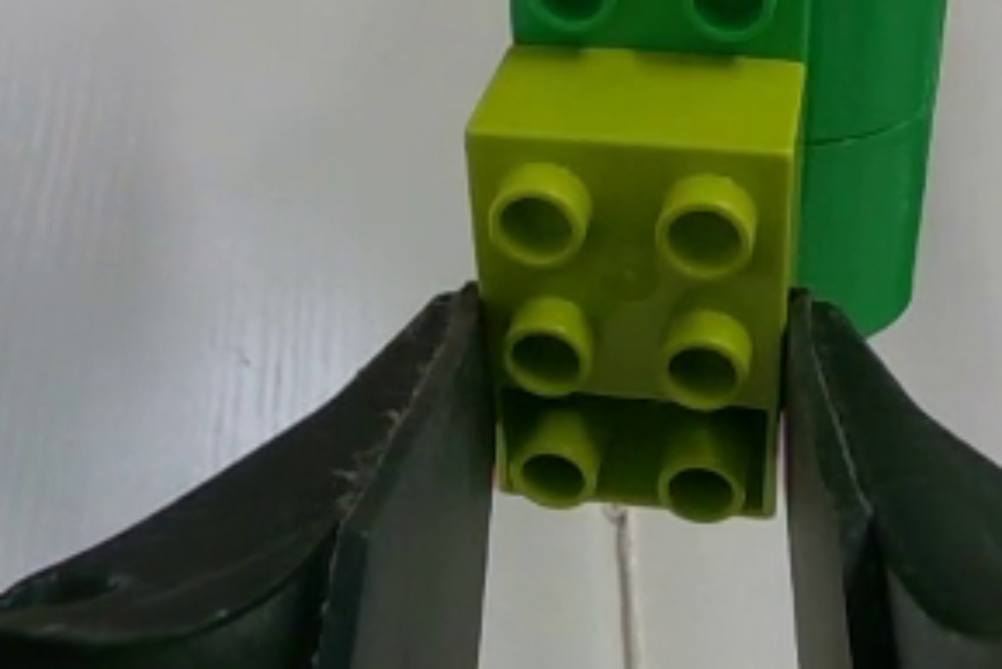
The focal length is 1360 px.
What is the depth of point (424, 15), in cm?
47.3
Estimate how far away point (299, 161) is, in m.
0.418
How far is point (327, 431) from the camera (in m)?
0.104
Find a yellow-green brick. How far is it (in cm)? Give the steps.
Location: (632, 178)
Edges: (621, 397), (639, 54)
Apparent size = sqrt((639 - 621)^2 + (397 - 54)^2) = 343 px
Actual size ≈ 3.5 cm
Distance from the camera = focal length * actual size / apparent size = 1360 * 3.5 / 343 = 13.9 cm
